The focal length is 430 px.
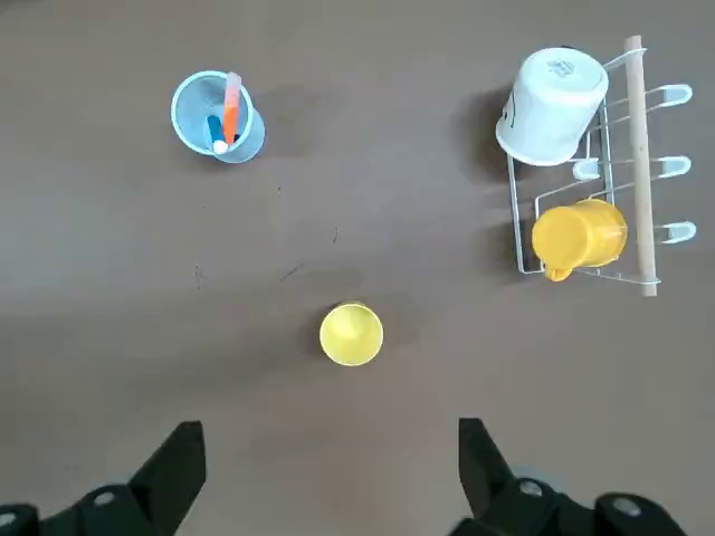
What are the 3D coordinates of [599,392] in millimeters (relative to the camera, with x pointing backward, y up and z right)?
(-613, -175, 343)

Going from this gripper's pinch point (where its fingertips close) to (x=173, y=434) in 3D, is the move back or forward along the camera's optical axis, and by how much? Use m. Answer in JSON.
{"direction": "back", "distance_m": 0.027}

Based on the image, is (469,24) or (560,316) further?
(560,316)

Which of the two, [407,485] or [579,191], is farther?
[407,485]

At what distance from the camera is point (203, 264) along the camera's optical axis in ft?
1.921

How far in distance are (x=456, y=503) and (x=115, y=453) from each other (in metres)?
0.498

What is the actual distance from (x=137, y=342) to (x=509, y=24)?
65.4 cm

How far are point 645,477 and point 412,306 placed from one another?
0.429 meters

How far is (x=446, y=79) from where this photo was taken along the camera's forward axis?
561 mm

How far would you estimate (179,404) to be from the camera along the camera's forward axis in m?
0.608

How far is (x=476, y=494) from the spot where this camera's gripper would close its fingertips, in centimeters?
5.6

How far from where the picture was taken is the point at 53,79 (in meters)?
0.554

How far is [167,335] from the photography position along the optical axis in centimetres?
59.6

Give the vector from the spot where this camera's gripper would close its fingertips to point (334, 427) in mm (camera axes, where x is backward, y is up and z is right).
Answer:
(-460, -169, -26)

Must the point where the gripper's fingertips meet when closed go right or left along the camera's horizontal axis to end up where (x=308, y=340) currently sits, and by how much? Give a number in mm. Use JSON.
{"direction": "left", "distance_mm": 61}

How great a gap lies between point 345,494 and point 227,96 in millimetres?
554

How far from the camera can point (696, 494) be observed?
24.87 inches

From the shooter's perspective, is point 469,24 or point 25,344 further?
point 25,344

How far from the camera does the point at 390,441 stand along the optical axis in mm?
619

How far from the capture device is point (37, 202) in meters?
0.572

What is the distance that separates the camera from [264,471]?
2.039ft

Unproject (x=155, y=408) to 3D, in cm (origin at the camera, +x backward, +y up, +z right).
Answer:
(-60.8, -19.5, -28.7)

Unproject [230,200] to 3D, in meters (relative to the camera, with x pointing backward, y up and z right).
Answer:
(-0.576, 0.093, -0.171)

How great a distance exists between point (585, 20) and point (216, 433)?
74.8 cm

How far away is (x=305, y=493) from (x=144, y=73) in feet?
2.025
